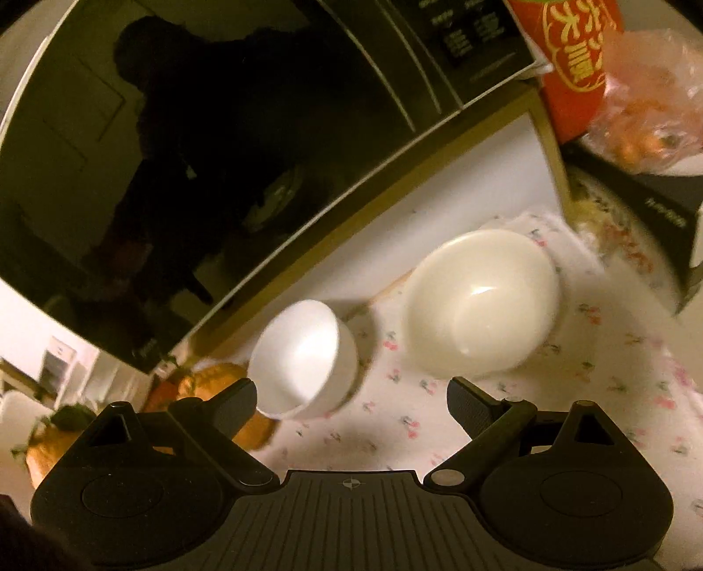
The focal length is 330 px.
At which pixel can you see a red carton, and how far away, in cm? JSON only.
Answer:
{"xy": [571, 65], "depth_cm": 26.7}

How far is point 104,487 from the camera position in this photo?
0.042 metres

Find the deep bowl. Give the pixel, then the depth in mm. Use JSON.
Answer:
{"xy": [303, 358], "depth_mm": 320}

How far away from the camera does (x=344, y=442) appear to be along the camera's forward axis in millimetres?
254

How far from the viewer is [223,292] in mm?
241

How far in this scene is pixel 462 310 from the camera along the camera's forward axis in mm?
250

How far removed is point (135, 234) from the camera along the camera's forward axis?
18.9cm

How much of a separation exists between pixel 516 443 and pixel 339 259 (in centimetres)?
24.7

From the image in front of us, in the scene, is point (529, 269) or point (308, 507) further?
point (529, 269)

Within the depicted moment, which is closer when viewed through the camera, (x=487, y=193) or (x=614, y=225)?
(x=487, y=193)

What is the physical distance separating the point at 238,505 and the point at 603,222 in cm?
58.2

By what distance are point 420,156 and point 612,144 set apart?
28.9 cm

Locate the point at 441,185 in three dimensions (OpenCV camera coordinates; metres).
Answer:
(0.077, -0.103, 0.265)

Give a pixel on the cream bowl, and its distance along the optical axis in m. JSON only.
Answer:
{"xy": [481, 303], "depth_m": 0.241}

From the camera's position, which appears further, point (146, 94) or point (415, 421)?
point (415, 421)

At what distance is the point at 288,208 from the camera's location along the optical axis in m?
0.206

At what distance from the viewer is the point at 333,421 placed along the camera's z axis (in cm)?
27.3

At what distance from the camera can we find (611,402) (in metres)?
0.143

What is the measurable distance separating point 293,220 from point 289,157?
0.045m

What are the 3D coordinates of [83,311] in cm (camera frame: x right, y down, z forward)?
(-23.9, 0.7, 21.8)
